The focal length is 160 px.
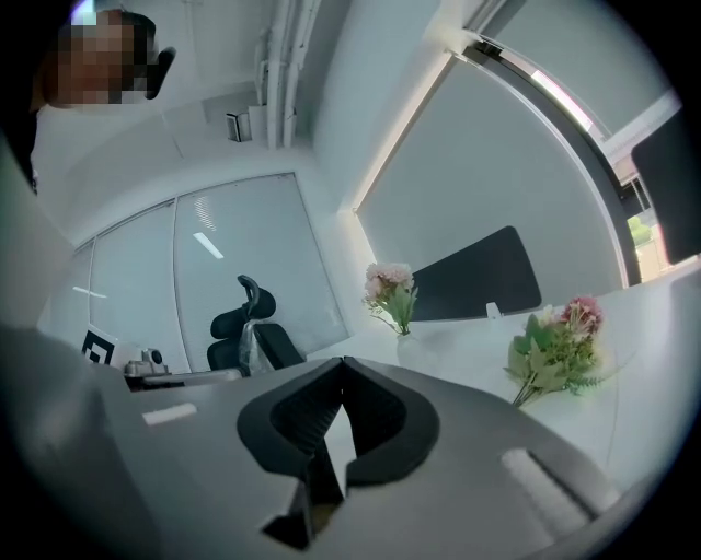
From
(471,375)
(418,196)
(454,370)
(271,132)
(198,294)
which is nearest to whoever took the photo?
(471,375)

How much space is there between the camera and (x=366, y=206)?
3.907 feet

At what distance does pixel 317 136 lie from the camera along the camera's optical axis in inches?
52.00

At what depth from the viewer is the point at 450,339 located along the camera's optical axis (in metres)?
0.446

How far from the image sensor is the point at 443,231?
682 mm

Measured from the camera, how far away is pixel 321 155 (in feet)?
4.447

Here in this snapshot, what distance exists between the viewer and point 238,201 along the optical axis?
1.149 meters

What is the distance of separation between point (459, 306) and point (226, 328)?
3.836 ft

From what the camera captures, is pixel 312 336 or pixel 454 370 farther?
pixel 312 336

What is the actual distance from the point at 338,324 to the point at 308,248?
60.7 centimetres

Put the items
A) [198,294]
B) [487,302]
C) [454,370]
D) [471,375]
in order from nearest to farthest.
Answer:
1. [471,375]
2. [454,370]
3. [487,302]
4. [198,294]

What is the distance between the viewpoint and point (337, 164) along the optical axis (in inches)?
44.20

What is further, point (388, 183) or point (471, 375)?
point (388, 183)

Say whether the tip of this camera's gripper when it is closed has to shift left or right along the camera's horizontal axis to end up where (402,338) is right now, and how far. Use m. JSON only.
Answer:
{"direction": "right", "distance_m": 0.115}

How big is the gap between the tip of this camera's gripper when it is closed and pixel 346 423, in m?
0.272

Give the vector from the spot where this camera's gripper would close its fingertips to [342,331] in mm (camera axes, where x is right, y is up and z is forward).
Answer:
(-45, -344, 1026)

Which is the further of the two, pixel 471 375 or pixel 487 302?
pixel 487 302

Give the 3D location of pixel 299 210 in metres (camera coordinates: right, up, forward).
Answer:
(-0.419, 0.548, 1.300)

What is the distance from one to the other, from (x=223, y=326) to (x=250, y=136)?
74.59 inches

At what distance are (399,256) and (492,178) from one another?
25.92 inches

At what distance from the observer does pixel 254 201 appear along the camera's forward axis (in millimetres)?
1195

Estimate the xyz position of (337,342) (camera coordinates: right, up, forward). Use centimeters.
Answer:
(-8.2, -46.9, 110.3)

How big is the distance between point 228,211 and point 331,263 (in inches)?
37.07

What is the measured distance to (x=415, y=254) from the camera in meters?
0.879

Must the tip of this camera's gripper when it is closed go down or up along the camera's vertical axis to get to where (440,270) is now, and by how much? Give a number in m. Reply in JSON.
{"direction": "up", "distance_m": 0.072}

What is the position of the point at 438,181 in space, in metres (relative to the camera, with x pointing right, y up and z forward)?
(0.392, 0.419, 0.619)

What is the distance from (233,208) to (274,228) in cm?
40.0
